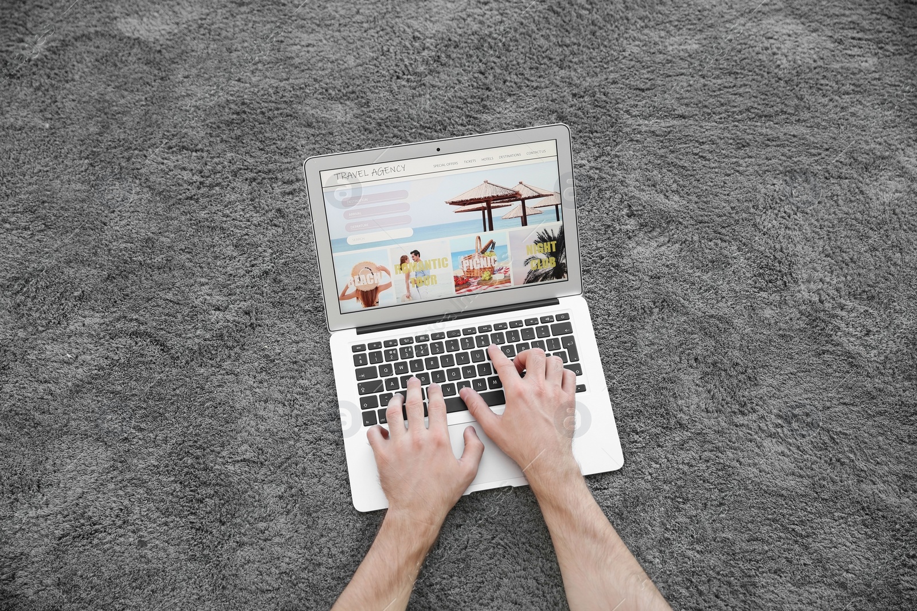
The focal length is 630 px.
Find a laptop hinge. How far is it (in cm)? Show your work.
Pixel: (456, 316)
Edges: (357, 331), (559, 302)
Size in pixels = √((559 − 357)² + (331 − 302)²) = 204 px
Real size ≈ 25.8 cm
Depth = focal length × real size / size in pixels = 630 × 25.8 / 204 = 79.7 cm
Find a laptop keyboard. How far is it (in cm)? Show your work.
Pixel: (456, 360)
Edges: (357, 382), (573, 338)
Size in pixels = √((573 − 357)² + (382 − 338)²) = 220 px
Real size ≈ 27.7 cm
Depth = focal length × real size / size in pixels = 630 × 27.7 / 220 = 79.3 cm
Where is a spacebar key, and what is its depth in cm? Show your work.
Pixel: (485, 395)
Edges: (446, 406), (505, 395)
Size in pixels = √((505 − 446)² + (406 − 395)²) = 60 px
Real size ≈ 7.5 cm
Depth = focal length × real size / size in pixels = 630 × 7.5 / 60 = 78.8 cm
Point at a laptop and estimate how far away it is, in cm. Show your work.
Pixel: (454, 287)
Edges: (424, 144), (493, 487)
Size in pixels = √((493 − 424)² + (487 − 144)²) = 350 px
Real size ≈ 43.2 cm
Depth = focal length × real size / size in pixels = 630 × 43.2 / 350 = 77.8 cm
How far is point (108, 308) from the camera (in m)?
0.85
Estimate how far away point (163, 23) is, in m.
0.89
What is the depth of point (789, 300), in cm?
86.4
